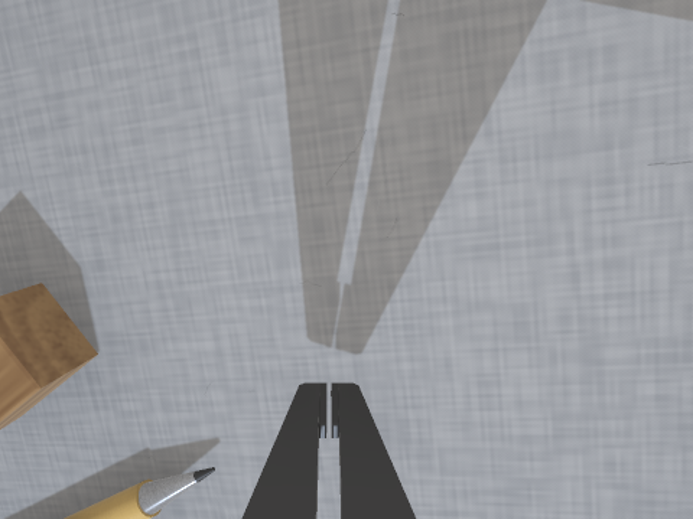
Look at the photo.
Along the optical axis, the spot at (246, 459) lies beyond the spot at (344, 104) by 2.5 centimetres.
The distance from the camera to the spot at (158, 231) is 12.9 centimetres.
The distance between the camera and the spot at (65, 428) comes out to 14.8 centimetres.
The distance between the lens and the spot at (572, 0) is 10.3 centimetres.
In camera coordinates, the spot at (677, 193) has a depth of 10.7 centimetres.
